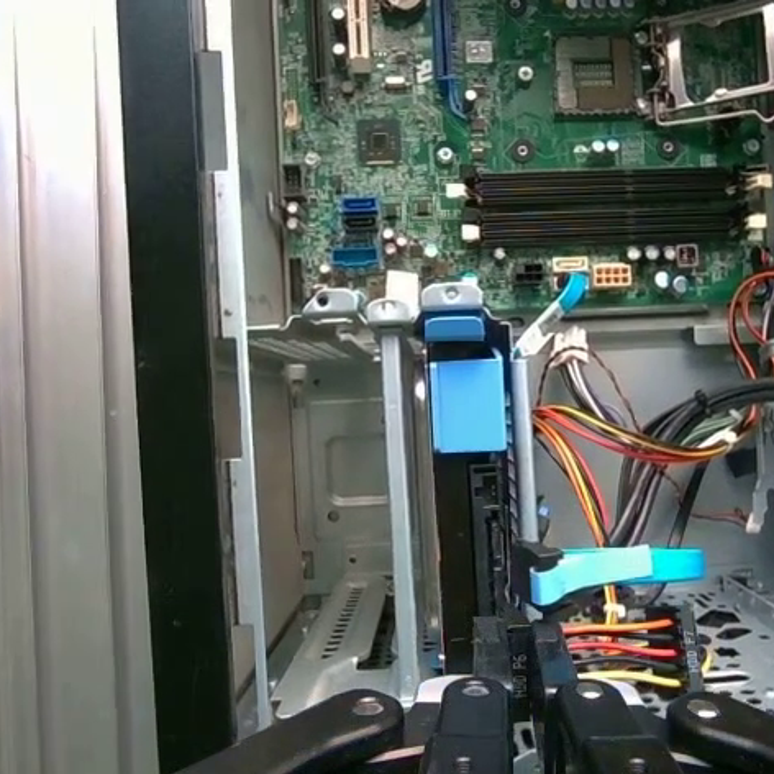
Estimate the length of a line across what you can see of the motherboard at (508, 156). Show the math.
True span ≈ 24.7 cm
Edge pixels: (282, 156), (761, 156)
Apparent span = 761 − 282 = 479 px
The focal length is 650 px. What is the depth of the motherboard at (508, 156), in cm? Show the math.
Depth = focal length × true span / apparent span = 650 × 24.7 / 479 = 33.5 cm
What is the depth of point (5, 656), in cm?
33.3
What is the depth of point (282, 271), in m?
0.322
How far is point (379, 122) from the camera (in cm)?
32.6
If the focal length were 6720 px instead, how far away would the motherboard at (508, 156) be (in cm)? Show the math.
Depth = focal length × true span / apparent span = 6720 × 24.7 / 479 = 346.5 cm
